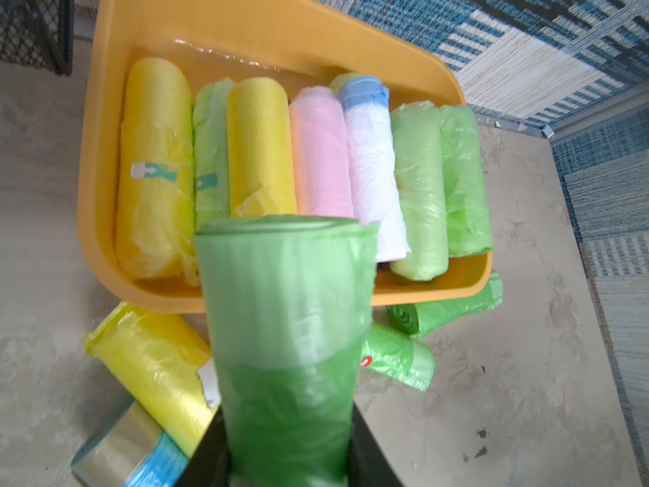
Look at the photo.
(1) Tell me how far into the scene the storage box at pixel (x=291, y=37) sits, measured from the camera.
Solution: Roughly 9.9 inches.
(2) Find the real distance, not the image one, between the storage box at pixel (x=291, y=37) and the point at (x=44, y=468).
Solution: About 14.2 inches apart.
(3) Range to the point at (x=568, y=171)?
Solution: Close to 24.1 inches.
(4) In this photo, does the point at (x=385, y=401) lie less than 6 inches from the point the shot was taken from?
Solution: No
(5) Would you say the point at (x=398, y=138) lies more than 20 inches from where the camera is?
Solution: No
